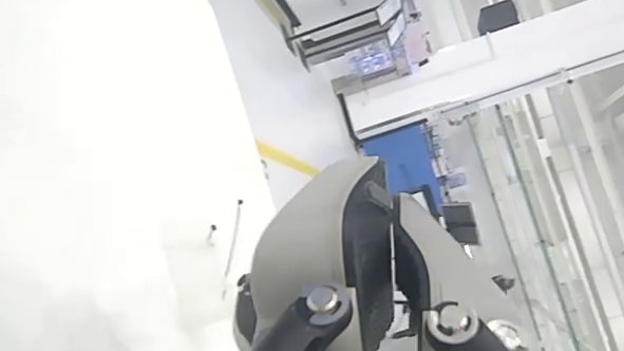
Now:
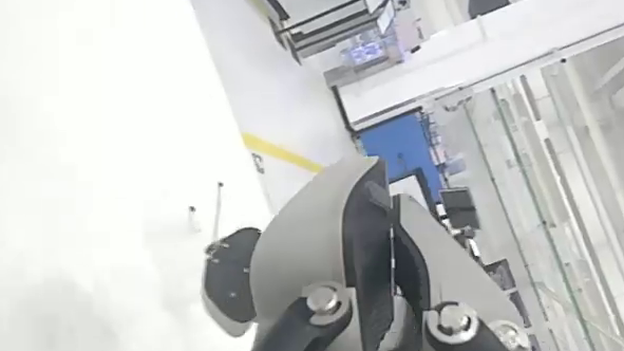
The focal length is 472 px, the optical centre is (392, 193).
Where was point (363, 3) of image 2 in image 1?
[375, 15]
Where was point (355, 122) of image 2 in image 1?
[359, 130]
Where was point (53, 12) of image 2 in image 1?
[82, 23]
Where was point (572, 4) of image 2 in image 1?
[581, 27]
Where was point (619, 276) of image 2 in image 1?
[614, 299]
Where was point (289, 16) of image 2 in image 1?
[301, 23]
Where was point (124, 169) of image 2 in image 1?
[142, 182]
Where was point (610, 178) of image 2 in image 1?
[610, 200]
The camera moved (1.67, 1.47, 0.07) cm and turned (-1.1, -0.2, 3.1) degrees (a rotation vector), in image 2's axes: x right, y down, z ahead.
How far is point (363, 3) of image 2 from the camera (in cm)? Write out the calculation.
Match in image 1: (375, 15)
Lens distortion: small
With the camera's turn undone = (375, 15) rotated by (1.1, 0.2, -3.1) degrees = (367, 6)
Parallax in x = 367 − 363 = 4 px, too small to triangulate
Depth by eye ≈ 358.3 cm
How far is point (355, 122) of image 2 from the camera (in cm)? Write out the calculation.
Match in image 1: (359, 130)
Lens distortion: small
With the camera's turn undone = (359, 130) rotated by (1.1, 0.2, -3.1) degrees = (357, 123)
Parallax in x = 357 − 355 = 2 px, too small to triangulate
Depth by eye ≈ 424.7 cm
